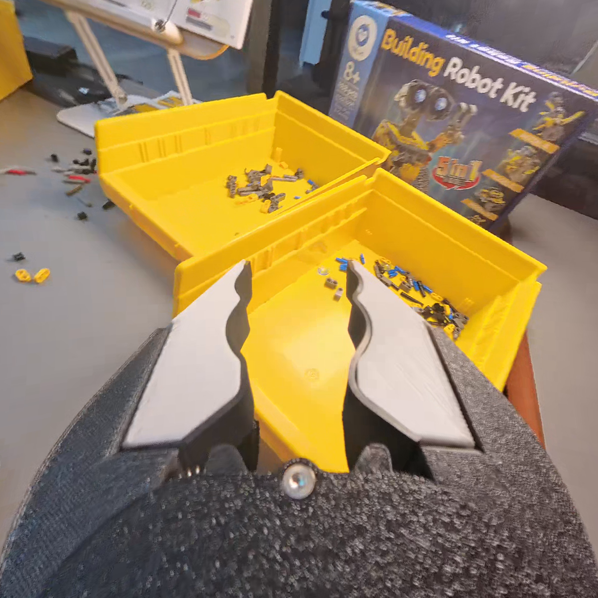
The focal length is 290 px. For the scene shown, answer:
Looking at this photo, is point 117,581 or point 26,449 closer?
point 117,581

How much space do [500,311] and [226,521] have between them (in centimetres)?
33.0

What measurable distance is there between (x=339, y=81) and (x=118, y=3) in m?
0.290

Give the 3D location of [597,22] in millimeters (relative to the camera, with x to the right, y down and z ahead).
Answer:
(285, -265, 268)

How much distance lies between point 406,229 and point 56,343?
0.384m

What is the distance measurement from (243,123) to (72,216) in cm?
26.2

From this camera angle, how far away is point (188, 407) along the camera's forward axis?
6.9 cm

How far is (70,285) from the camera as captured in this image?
0.293 metres

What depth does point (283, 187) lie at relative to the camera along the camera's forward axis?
467 mm

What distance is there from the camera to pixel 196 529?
47 mm

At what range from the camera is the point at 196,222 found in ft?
1.239

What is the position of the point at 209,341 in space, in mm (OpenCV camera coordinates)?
(-26, 12, 88)

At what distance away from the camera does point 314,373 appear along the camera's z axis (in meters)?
0.283

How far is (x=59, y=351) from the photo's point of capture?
25.4 cm

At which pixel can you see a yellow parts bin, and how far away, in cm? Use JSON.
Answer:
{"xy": [444, 230], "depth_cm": 33.6}

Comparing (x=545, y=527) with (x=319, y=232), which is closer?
(x=545, y=527)

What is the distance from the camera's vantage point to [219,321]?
3.75 inches

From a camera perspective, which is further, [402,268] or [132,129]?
[402,268]
